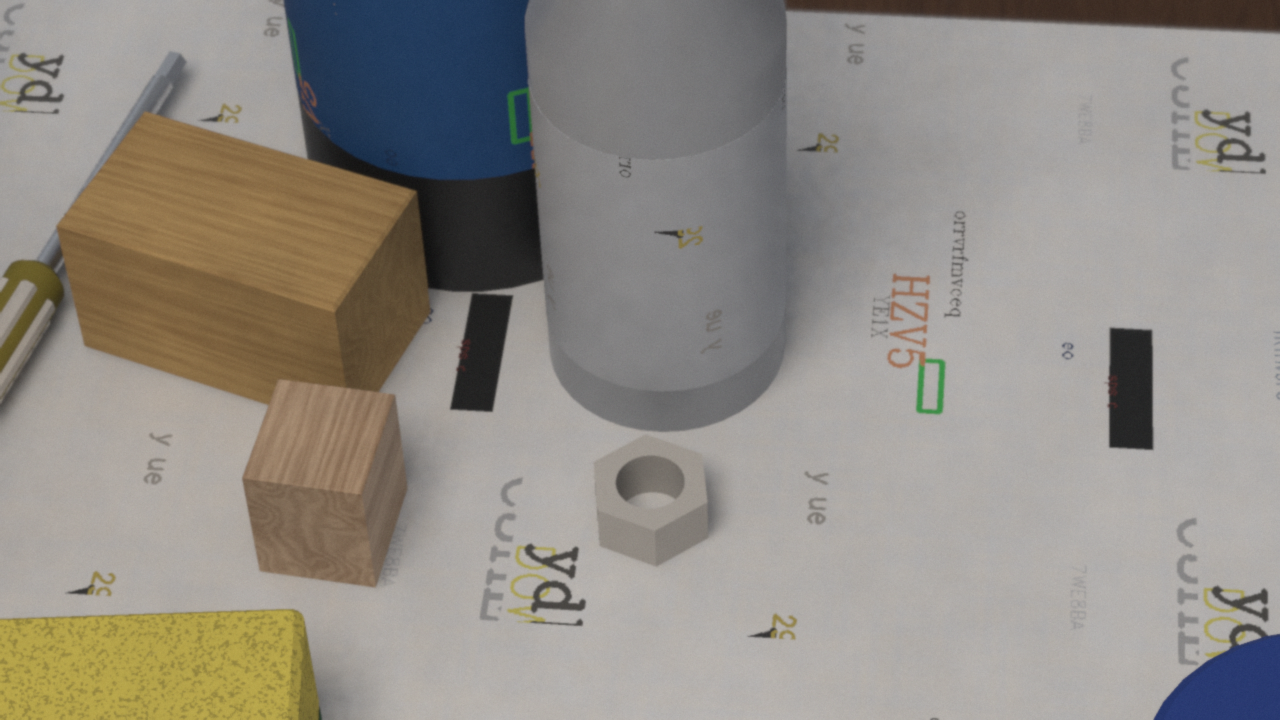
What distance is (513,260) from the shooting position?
803mm

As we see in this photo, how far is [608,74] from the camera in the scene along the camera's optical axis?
0.70 metres

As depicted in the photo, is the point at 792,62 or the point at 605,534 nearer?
the point at 605,534

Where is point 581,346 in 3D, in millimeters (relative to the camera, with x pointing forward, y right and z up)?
(765, -14, 3)

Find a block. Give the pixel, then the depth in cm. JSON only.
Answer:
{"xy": [326, 482], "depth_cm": 72.3}

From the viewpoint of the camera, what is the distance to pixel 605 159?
2.332ft

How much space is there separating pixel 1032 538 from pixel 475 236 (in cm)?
15.8

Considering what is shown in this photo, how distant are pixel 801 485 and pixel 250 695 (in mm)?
154

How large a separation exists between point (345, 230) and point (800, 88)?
153mm

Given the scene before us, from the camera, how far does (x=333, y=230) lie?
763mm

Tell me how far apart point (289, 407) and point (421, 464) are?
46mm

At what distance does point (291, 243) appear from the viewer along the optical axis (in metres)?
0.76

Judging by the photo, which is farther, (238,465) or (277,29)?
(277,29)

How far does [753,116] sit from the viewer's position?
27.98 inches

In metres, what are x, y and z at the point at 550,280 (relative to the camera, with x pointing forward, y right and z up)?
(0.762, -0.021, 0.019)

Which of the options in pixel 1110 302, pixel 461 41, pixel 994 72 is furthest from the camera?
pixel 994 72

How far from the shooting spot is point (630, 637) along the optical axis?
73.5 cm

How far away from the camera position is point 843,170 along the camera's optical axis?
0.83m
